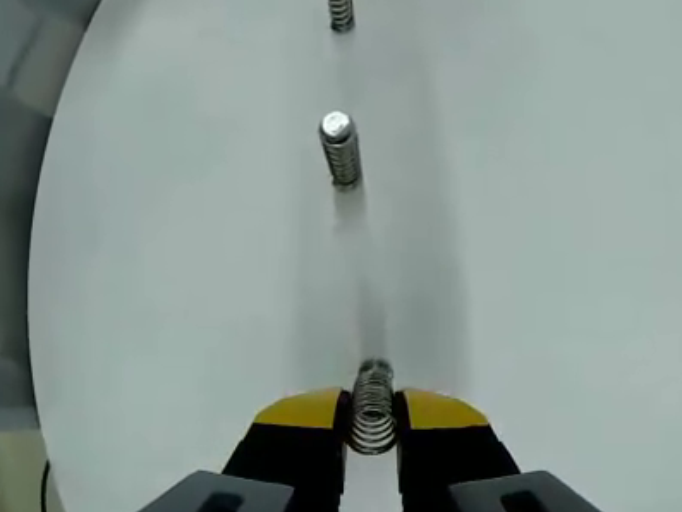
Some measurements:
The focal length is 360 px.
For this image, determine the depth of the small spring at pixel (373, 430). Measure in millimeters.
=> 104 mm from the camera.
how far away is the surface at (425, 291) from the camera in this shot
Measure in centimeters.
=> The surface at (425, 291) sits about 18.0 cm away.
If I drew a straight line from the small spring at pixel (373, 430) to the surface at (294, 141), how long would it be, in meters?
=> About 0.158 m.
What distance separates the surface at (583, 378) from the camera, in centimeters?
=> 16.4 cm from the camera.
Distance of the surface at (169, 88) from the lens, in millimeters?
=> Maybe 217 mm.
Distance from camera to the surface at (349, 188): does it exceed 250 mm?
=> no
